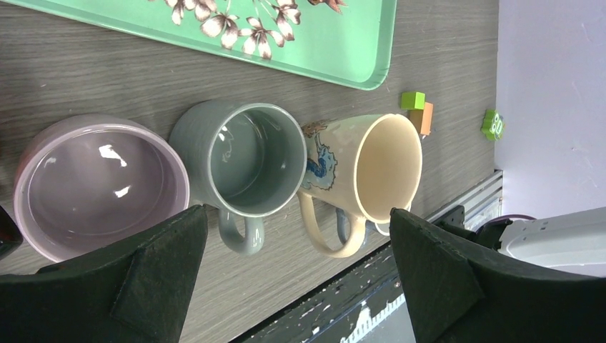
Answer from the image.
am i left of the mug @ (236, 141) no
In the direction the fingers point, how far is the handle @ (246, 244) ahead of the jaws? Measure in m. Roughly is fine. 0.04 metres
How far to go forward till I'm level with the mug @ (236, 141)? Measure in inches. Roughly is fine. 6 inches
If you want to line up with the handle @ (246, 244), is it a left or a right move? left
